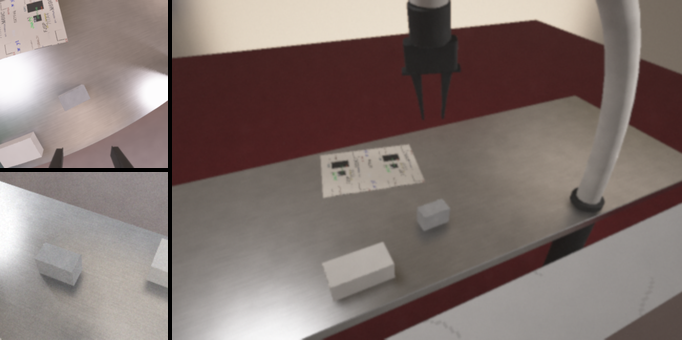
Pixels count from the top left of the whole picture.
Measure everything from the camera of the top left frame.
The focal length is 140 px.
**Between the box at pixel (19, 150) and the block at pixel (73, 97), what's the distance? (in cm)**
Roughly 22.2 cm.

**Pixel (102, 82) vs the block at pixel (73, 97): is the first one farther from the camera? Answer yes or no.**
Yes

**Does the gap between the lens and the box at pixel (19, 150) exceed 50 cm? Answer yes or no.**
No

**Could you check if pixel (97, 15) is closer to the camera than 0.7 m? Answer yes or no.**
Yes

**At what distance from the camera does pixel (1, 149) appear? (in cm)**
I'd estimate 32.4 cm.

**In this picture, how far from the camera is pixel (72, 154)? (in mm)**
1018 mm, roughly.

